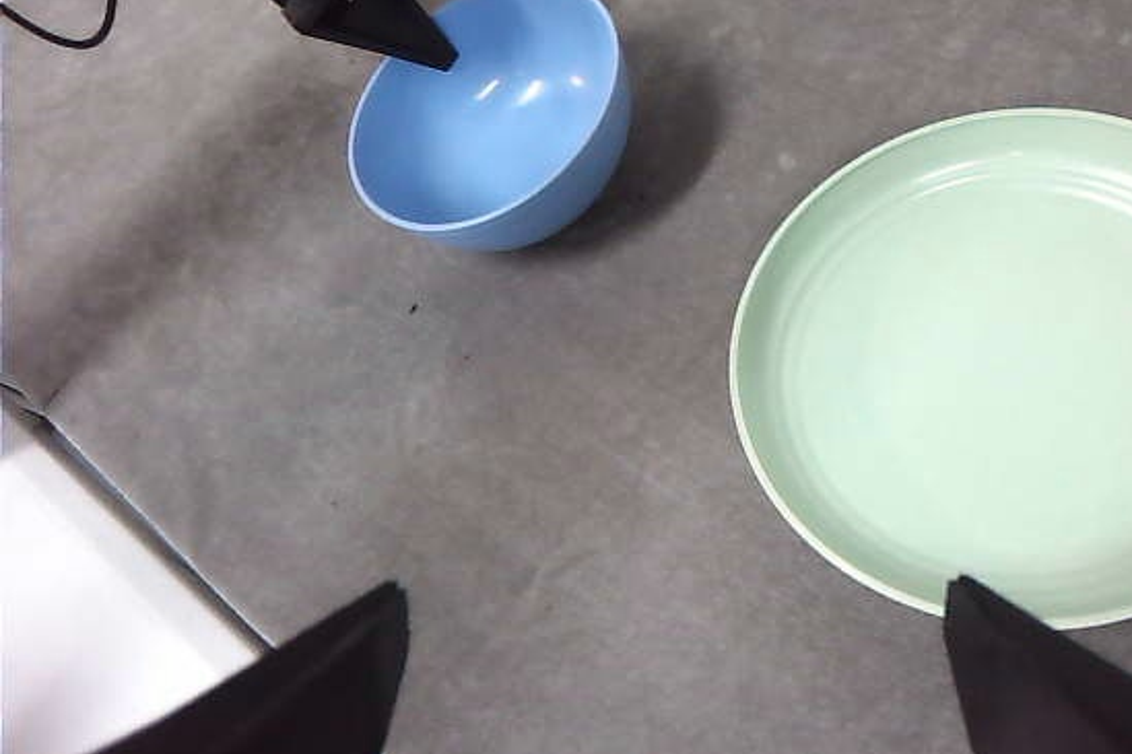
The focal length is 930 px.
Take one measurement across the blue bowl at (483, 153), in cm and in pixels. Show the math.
Actual size ≈ 13.2 cm
Opposite edges: (391, 221), (609, 19)
Apparent size = √((609 − 391)² + (221 − 19)²) = 297 px
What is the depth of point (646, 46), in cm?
47.3
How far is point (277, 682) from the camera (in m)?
0.093
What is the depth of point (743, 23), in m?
0.460
